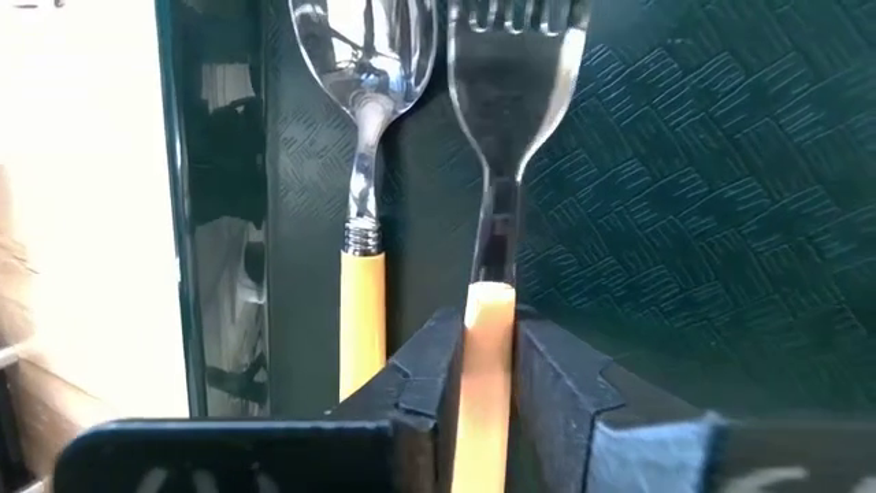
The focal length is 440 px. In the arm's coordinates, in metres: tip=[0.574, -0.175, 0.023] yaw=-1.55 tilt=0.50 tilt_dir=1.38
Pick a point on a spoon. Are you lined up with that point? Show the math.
Spoon: at (366, 39)
Spot straight below the gripper: (489, 322)
Error right in the picture ≈ -0.037 m
Error up in the picture ≈ 0.068 m
Picture right, in the arm's axes = (cos(yaw), sin(yaw)) = (cos(-1.55), sin(-1.55)) = (0.021, -1.000)
Picture up, in the arm's axes = (-sin(yaw), cos(yaw)) = (1.000, 0.021)
Move = error right · picture right + error up · picture up = -0.037 · (0.021, -1.000) + 0.068 · (1.000, 0.021) = (0.067, 0.038) m
Goal = tip + move = (0.574, -0.175) + (0.067, 0.038) = (0.641, -0.137) m
Distance to move = √(0.067² + 0.038²) = 0.077 m
Lined up (within 0.02 m)? 0.077 ≥ 0.02, so no
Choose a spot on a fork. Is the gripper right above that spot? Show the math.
Fork: at (515, 40)
Spot straight below the gripper: (489, 322)
Error right in the picture ≈ 0.004 m
Error up in the picture ≈ 0.063 m
Picture right, in the arm's axes = (cos(yaw), sin(yaw)) = (cos(-1.55), sin(-1.55)) = (0.021, -1.000)
Picture up, in the arm's axes = (-sin(yaw), cos(yaw)) = (1.000, 0.021)
Move = error right · picture right + error up · picture up = 0.004 · (0.021, -1.000) + 0.063 · (1.000, 0.021) = (0.063, -0.003) m
Goal = tip + move = (0.574, -0.175) + (0.063, -0.003) = (0.637, -0.178) m
Distance to move = √(0.063² + (-0.003)²) = 0.063 m
Lined up (within 0.02 m)? 0.063 ≥ 0.02, so no
